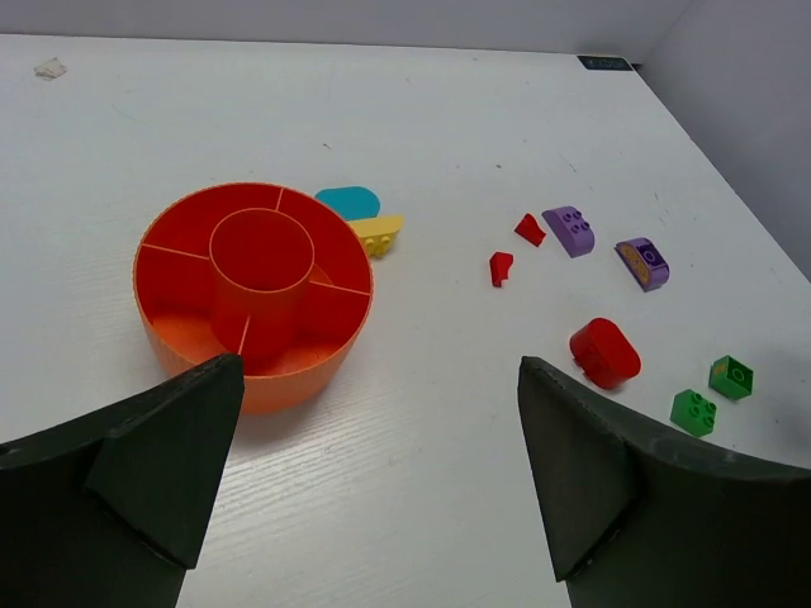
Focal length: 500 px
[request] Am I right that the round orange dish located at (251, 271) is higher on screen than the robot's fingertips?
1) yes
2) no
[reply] 1) yes
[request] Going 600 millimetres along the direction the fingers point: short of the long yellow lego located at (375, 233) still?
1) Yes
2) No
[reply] 2) No
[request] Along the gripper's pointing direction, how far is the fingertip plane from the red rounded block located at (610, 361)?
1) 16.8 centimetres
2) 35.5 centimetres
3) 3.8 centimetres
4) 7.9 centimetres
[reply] 1) 16.8 centimetres
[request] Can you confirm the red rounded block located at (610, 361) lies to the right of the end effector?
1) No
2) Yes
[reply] 2) Yes
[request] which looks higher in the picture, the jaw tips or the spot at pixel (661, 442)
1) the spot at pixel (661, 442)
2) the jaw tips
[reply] 2) the jaw tips
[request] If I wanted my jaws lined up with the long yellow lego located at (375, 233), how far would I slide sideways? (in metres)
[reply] Left by 0.014 metres
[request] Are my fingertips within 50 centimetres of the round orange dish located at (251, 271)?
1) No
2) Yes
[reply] 2) Yes
